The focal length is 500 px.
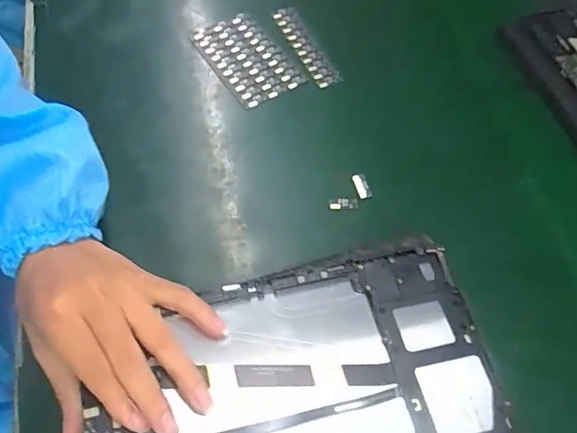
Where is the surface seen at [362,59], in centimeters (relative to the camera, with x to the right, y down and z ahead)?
(6.5, -14.1, 47.0)

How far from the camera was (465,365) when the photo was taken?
0.999 feet

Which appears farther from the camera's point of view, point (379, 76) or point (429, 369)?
point (379, 76)

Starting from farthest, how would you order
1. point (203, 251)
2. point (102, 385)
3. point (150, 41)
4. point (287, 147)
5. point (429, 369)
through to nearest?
point (150, 41)
point (287, 147)
point (203, 251)
point (429, 369)
point (102, 385)

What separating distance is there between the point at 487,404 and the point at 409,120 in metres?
0.236

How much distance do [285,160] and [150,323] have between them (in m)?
0.189

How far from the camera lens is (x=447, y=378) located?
11.75 inches

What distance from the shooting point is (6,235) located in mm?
288

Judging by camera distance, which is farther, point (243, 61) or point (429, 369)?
point (243, 61)

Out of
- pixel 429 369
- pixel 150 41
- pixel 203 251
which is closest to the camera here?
pixel 429 369

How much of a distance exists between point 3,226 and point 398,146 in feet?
0.987

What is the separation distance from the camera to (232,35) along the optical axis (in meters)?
0.458

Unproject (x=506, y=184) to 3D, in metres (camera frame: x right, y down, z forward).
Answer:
(0.165, -0.023, 0.404)

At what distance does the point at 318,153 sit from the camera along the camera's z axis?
0.412 metres

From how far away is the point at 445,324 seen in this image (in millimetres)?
316

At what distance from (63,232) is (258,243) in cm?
13.8

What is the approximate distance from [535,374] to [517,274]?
71 millimetres

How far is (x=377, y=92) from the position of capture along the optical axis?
45.3 cm

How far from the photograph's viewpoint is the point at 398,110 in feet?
1.444

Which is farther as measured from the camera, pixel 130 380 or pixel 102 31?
pixel 102 31

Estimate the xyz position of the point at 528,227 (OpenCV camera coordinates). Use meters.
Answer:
(0.176, 0.009, 0.389)

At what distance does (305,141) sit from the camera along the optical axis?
415 mm

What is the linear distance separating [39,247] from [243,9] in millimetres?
302
